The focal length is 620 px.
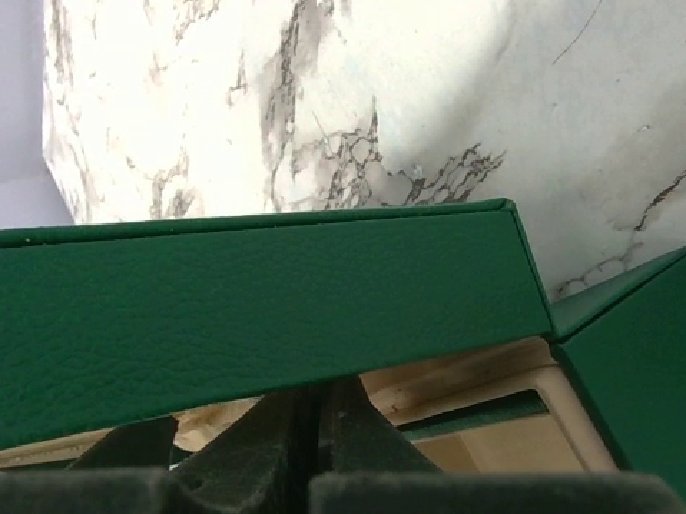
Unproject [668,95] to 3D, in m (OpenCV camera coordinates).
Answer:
(0.076, -0.038, 0.145)

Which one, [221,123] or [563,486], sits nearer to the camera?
[563,486]

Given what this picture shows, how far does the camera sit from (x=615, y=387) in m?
0.12

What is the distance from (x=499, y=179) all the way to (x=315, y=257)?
108 millimetres

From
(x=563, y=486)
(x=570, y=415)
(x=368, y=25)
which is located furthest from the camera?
(x=368, y=25)

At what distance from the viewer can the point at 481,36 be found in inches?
7.13

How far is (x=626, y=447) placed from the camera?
0.367 feet

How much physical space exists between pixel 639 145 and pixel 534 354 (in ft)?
0.23

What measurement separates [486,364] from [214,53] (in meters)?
0.24

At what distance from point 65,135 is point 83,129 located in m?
0.07

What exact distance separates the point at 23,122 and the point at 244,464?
675mm

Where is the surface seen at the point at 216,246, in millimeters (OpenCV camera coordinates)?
(-19, -1, 95)

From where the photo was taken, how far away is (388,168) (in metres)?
0.23

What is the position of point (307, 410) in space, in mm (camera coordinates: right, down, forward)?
(-6, 26, 105)

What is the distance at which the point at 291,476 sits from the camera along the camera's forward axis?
75mm

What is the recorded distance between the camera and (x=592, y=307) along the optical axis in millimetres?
127

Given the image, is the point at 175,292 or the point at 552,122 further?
the point at 552,122

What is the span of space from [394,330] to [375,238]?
1.6 cm

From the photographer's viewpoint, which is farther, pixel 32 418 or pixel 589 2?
pixel 589 2

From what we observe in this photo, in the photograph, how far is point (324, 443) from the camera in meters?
0.09

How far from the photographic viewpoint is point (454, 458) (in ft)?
0.59

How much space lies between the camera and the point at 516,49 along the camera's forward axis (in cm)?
17.3

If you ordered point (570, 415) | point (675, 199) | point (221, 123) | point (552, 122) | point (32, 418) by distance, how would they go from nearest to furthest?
point (32, 418)
point (570, 415)
point (675, 199)
point (552, 122)
point (221, 123)
